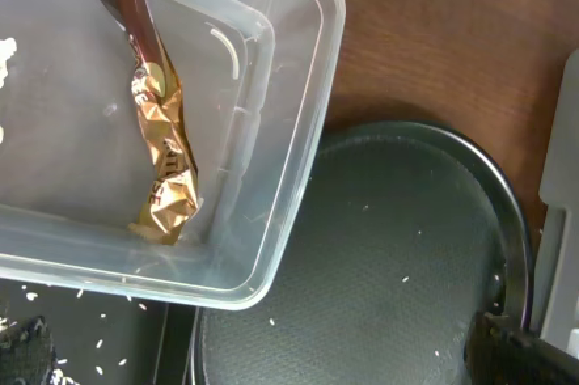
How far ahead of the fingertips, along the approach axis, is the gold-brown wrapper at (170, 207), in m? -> Approximately 0.172 metres.
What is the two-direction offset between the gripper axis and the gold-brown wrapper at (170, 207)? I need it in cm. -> It's 5.9 centimetres left and 6.2 centimetres down.
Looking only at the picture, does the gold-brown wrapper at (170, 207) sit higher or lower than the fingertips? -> The gold-brown wrapper at (170, 207) is higher in the picture.
